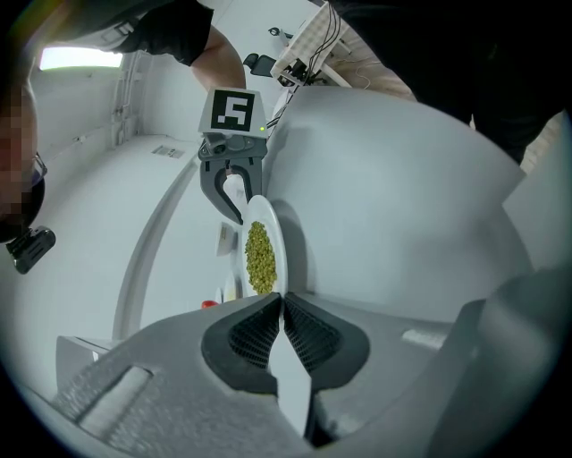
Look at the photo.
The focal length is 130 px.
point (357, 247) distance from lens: 7.9 centimetres.
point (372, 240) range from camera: 7.1 centimetres.
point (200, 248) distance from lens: 129.4 centimetres.
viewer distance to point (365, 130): 8.0 centimetres.
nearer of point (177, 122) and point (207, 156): Point (207, 156).
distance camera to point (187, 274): 105.3 centimetres.
